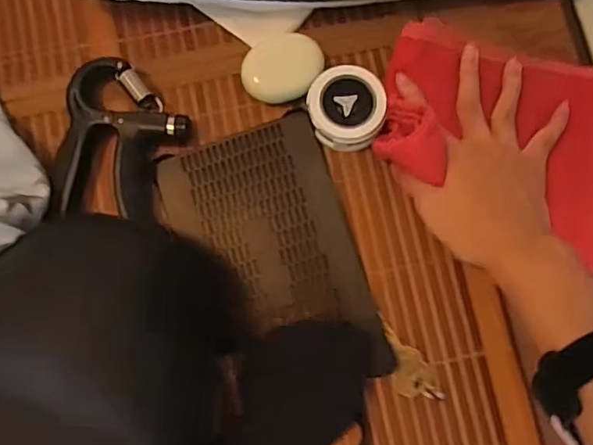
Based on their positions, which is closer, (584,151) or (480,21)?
(584,151)

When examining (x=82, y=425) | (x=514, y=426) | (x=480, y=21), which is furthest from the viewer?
(x=480, y=21)

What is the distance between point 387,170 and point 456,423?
19.6 centimetres

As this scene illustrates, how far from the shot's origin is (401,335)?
41.0 cm

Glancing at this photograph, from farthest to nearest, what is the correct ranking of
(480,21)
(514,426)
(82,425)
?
(480,21) → (514,426) → (82,425)

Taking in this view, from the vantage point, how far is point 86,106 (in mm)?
430

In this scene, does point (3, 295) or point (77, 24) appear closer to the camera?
point (3, 295)

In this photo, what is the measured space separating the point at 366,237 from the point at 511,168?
0.383 ft

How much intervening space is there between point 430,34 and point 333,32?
8.0 centimetres

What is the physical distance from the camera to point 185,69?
1.468 feet

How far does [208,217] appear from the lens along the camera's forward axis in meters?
0.429

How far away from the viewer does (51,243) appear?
14.08 inches

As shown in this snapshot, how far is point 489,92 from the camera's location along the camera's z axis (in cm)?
41.8

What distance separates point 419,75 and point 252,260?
0.192 meters

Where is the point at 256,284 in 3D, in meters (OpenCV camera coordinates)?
(-0.030, 0.046, 0.420)

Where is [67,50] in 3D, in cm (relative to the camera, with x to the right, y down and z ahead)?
(-18.4, -13.9, 45.6)

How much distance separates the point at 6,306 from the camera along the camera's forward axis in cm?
35.2

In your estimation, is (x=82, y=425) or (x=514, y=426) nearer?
(x=82, y=425)

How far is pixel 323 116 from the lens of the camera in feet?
1.354

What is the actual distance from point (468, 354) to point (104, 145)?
31.7 cm

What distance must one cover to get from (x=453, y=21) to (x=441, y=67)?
55mm

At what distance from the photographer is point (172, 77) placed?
17.52 inches

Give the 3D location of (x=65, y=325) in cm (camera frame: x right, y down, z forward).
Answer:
(-14.4, 6.4, 35.5)
